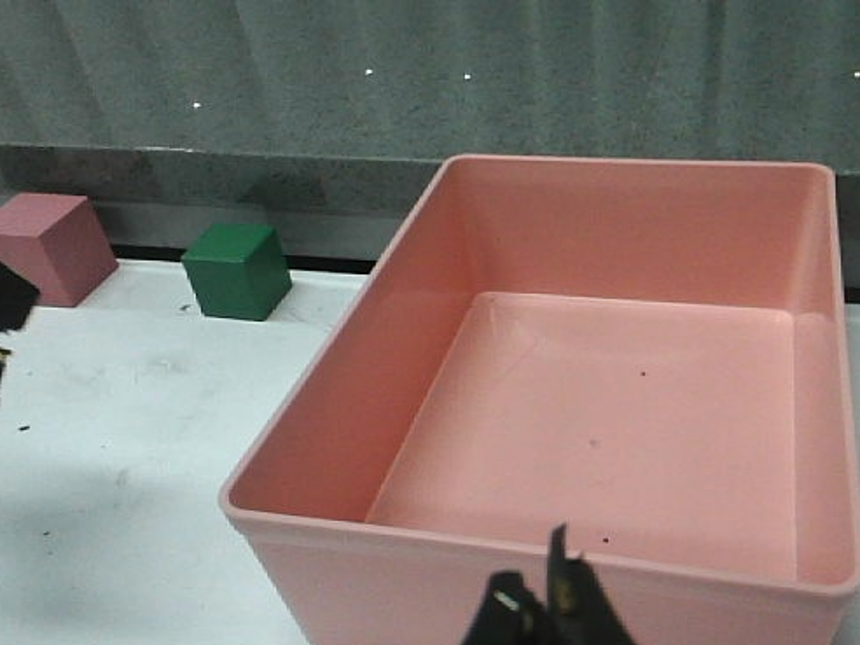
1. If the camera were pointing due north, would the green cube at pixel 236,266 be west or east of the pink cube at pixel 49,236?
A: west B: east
B: east
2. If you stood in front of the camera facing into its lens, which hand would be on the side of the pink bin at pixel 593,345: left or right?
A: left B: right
A: left
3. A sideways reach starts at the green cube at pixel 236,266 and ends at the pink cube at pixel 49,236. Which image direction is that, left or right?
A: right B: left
B: left
